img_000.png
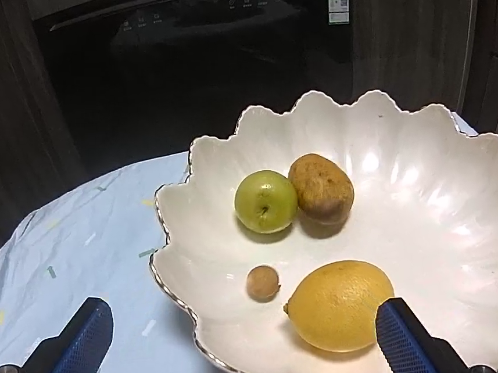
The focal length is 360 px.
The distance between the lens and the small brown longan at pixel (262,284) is 23.5 centimetres.
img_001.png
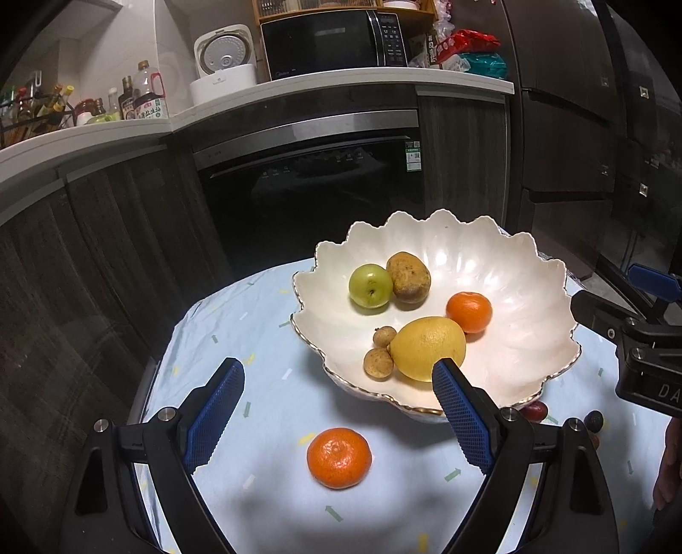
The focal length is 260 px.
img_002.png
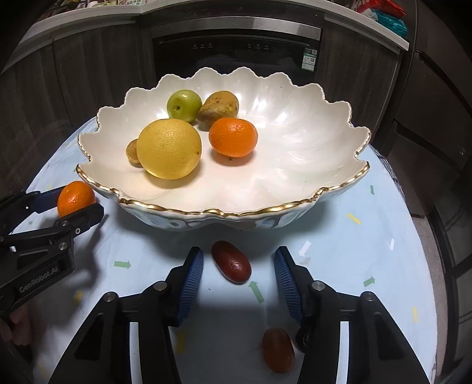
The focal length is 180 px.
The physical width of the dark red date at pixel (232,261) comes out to 1.9 centimetres.
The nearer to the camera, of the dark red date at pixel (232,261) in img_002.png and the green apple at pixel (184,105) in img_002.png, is the dark red date.
